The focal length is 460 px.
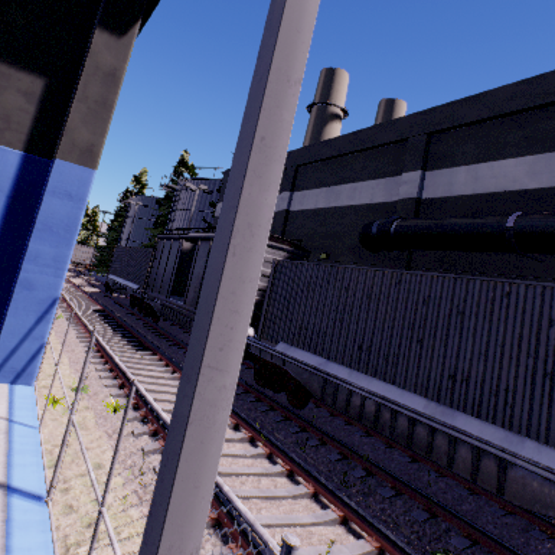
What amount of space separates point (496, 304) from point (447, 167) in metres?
8.85

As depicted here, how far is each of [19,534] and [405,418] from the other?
264 inches

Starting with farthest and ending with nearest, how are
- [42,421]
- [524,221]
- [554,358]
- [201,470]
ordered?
[524,221] → [42,421] → [554,358] → [201,470]

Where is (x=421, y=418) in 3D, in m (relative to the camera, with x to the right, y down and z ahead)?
(2.61, 2.49, 9.11)

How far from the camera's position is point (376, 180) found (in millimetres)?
18891

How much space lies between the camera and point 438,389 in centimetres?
914

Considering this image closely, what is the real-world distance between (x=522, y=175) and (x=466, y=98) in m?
3.66

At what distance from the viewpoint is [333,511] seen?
7.59m

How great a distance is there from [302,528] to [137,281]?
24.2 m

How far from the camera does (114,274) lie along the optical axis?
36.0 m

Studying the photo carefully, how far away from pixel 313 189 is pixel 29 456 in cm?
1801

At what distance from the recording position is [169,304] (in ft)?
70.2

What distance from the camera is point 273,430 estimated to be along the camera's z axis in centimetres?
1179

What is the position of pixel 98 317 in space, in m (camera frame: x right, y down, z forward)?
(-8.85, 1.83, 22.96)

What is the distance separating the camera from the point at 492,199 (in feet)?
46.8

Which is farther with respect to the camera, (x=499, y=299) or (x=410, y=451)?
(x=410, y=451)

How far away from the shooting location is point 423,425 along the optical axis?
363 inches

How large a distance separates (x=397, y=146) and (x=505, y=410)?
12.7 m

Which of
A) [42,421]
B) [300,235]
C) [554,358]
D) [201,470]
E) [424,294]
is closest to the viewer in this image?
[201,470]

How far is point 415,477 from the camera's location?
34.4 ft

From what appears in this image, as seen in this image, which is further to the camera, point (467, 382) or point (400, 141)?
point (400, 141)

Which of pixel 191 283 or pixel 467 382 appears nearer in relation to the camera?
pixel 467 382

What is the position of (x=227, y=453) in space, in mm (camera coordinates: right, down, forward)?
(-954, 3126, 9057)
